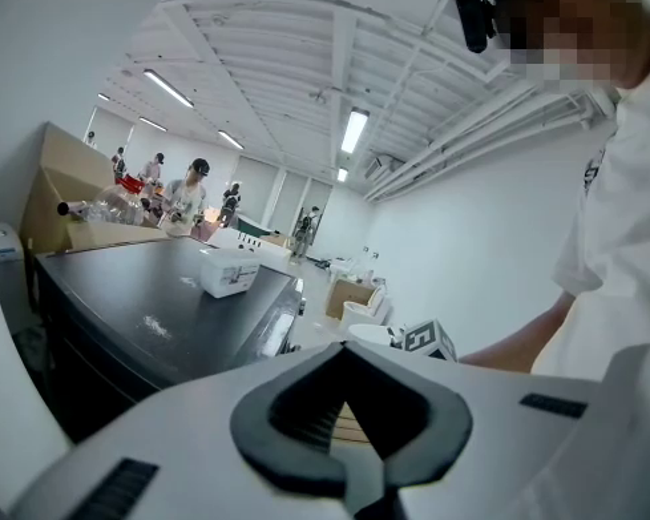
Operator: how far away is point (445,153) from the camera in this shot
Robot: 1.70 m
Operator: Find the depth of point (210,291).
Robot: 0.41 m
Operator: Depth of point (305,117) from the viewer?
Robot: 2.79 m
Operator: I'd like to know the distance between point (497,253) and point (190,142).
Robot: 6.19 m
Operator: what is distance between point (445,153) and point (210,291)
Robot: 2.31 m
Operator: Estimate, in the real 3D scene, the distance from point (403,289) to point (467,353).
Robot: 1.43 m
